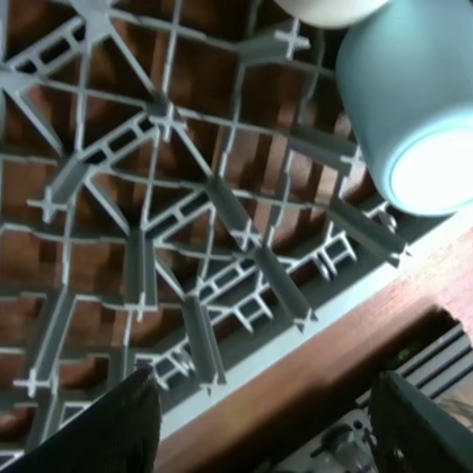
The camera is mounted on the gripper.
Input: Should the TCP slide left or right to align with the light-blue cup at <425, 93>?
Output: right
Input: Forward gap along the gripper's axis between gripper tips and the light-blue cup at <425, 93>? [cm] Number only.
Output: 9.6
